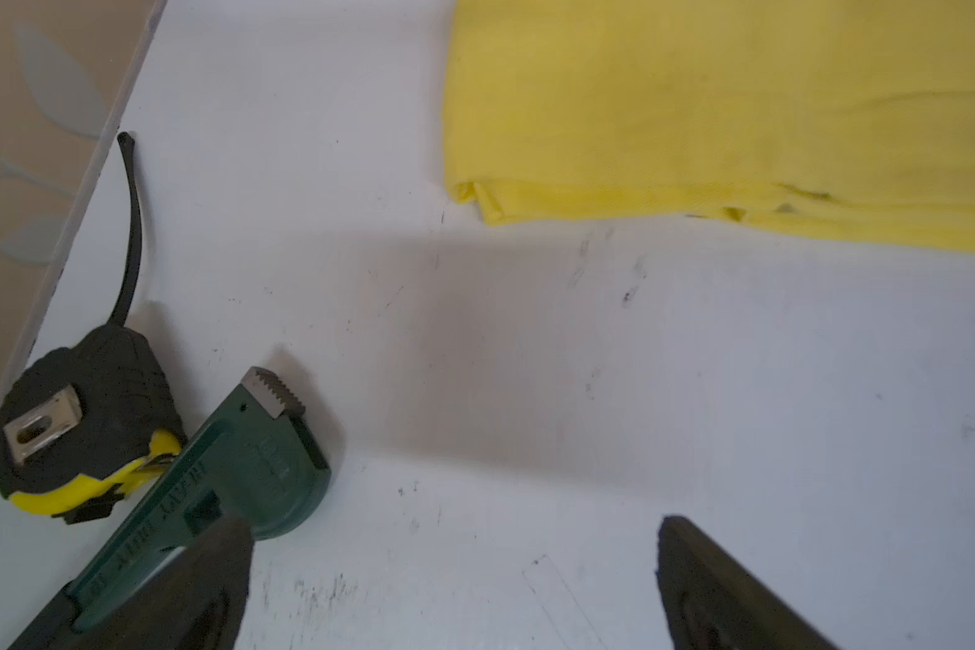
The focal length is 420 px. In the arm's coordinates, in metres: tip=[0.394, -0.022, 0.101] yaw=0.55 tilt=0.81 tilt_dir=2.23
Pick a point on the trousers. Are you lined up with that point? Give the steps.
Trousers: at (763, 93)
Where the gripper would land, going straight down: (478, 501)
Error right in the picture: about 0.125 m
Error up in the picture: about 0.151 m
Picture right, in the arm's axes = (cos(yaw), sin(yaw)) = (cos(0.55), sin(0.55)) = (0.853, 0.523)
Picture up, in the arm's axes = (-sin(yaw), cos(yaw)) = (-0.523, 0.853)
Move = error right * picture right + error up * picture up = 0.125 * (0.853, 0.523) + 0.151 * (-0.523, 0.853) = (0.028, 0.194) m
New position = tip + move = (0.394, -0.022) + (0.028, 0.194) = (0.422, 0.172) m
Length of the move = sqrt(0.028^2 + 0.194^2) = 0.196 m
Lined up (within 0.02 m)? 0.196 >= 0.02, so no
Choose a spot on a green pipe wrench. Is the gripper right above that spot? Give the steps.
Green pipe wrench: at (247, 467)
Where the gripper would land, going straight down: (478, 501)
Error right in the picture: about -0.093 m
Error up in the picture: about 0.013 m
Picture right, in the arm's axes = (cos(yaw), sin(yaw)) = (cos(0.55), sin(0.55)) = (0.853, 0.523)
Picture up, in the arm's axes = (-sin(yaw), cos(yaw)) = (-0.523, 0.853)
Move = error right * picture right + error up * picture up = -0.093 * (0.853, 0.523) + 0.013 * (-0.523, 0.853) = (-0.086, -0.038) m
New position = tip + move = (0.394, -0.022) + (-0.086, -0.038) = (0.308, -0.060) m
Length of the move = sqrt((-0.086)^2 + (-0.038)^2) = 0.094 m
Lined up (within 0.02 m)? 0.094 >= 0.02, so no
